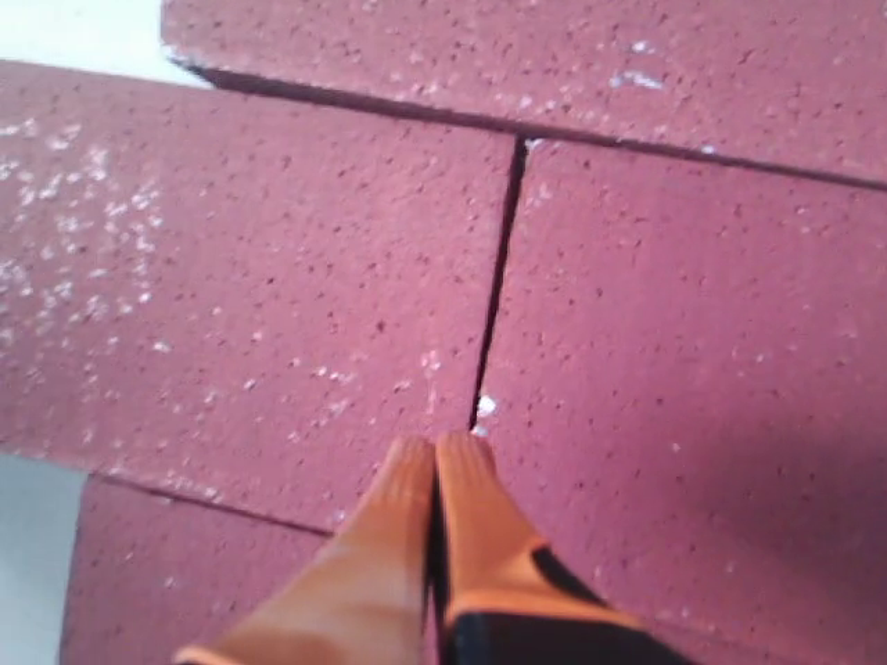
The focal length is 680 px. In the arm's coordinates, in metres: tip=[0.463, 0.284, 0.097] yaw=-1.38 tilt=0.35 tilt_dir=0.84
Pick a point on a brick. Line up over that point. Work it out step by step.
Brick: pixel (685, 384)
Spot straight below the gripper: (487, 403)
Offset right in the image ≈ 0.049 m
Offset up in the image ≈ 0.008 m
Image right, in the arm's axes = (cos(yaw), sin(yaw)) = (cos(-1.38), sin(-1.38)) = (0.190, -0.982)
Image up, in the arm's axes = (-sin(yaw), cos(yaw)) = (0.982, 0.190)
Move = offset right · image right + offset up · image up = 0.049 · (0.190, -0.982) + 0.008 · (0.982, 0.190) = (0.017, -0.047) m
Goal = tip + move = (0.463, 0.284) + (0.017, -0.047) = (0.480, 0.237) m
Length of the move = √(0.017² + (-0.047)²) = 0.050 m
Lined up already (within 0.02 m)? 0.050 ≥ 0.02, so no
